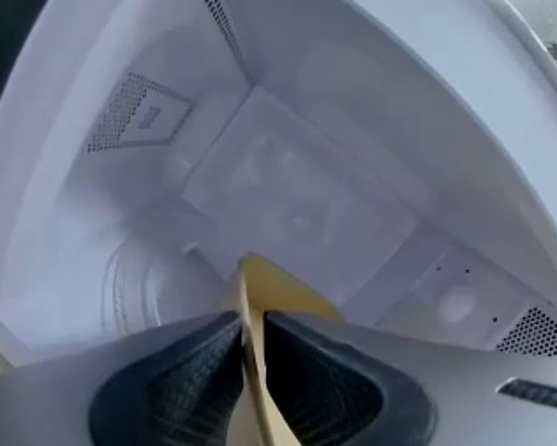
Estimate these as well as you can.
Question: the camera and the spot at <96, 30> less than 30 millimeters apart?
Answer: no

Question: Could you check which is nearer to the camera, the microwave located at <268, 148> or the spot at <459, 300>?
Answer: The spot at <459, 300> is nearer the lens.

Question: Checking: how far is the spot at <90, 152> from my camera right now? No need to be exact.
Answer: It's about 135 millimeters away.

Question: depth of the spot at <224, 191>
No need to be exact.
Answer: Around 324 millimeters.

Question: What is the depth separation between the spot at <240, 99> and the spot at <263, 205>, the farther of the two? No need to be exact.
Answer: About 48 millimeters further away.

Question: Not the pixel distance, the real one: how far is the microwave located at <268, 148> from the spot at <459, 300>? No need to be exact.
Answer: I get 255 millimeters.

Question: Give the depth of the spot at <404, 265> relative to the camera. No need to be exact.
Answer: Around 319 millimeters.

